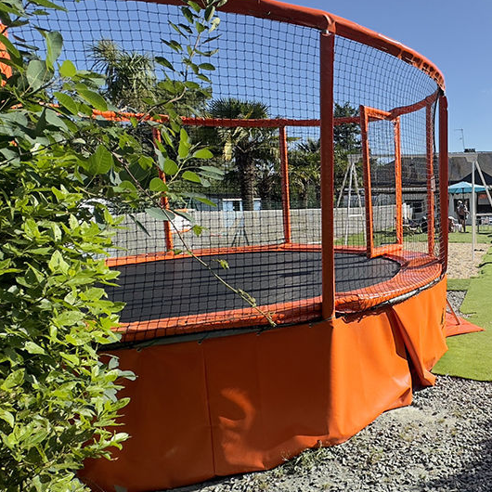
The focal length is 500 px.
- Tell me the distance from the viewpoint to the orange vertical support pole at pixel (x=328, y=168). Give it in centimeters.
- roughly 283.3 centimeters
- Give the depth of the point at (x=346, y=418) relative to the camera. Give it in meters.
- roughly 2.989 meters
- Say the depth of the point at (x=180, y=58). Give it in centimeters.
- roughly 185.3 centimeters
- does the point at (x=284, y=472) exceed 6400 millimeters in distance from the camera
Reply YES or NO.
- NO
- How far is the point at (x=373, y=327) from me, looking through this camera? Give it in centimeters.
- roughly 327.6 centimeters
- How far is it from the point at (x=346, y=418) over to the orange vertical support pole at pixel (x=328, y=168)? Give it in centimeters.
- roughly 149.2 centimeters
